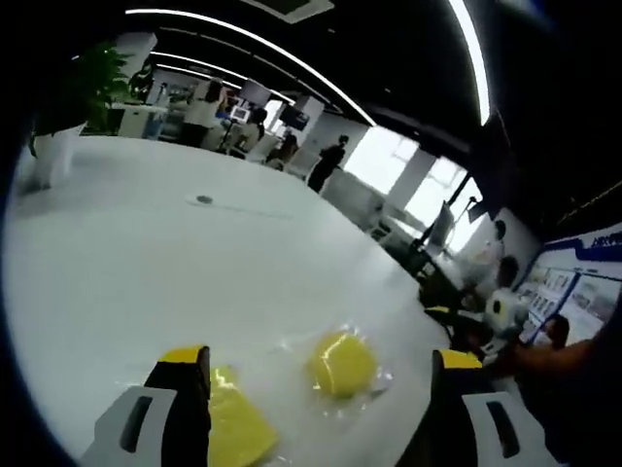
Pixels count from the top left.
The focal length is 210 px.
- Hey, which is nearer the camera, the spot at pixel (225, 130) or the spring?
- I can't answer that: there isn't a spring in the photo.
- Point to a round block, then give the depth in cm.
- (341, 364), 20 centimeters
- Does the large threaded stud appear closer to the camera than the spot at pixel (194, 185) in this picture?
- I can't see the large threaded stud here.
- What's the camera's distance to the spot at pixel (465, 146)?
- 285 centimeters
